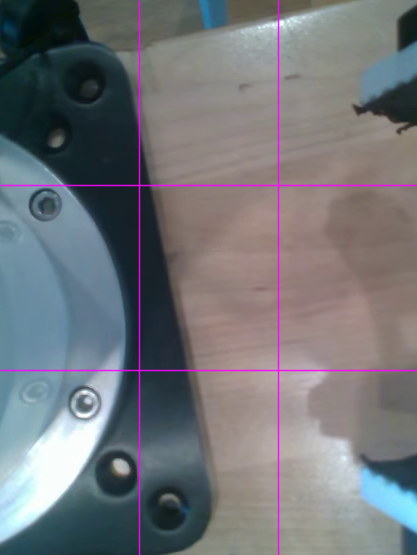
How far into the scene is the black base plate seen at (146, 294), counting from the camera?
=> 6.1 in
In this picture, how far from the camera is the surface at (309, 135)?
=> 6.7 in
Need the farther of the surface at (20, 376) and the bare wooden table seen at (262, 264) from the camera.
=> the bare wooden table seen at (262, 264)
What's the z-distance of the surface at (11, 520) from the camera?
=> 6.0 in
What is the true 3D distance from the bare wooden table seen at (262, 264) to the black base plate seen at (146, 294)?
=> 1.4 in
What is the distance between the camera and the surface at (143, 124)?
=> 6.8 in
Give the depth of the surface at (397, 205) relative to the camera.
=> 6.7 in
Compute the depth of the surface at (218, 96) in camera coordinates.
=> 6.8 in
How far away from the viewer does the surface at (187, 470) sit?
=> 6.5 in
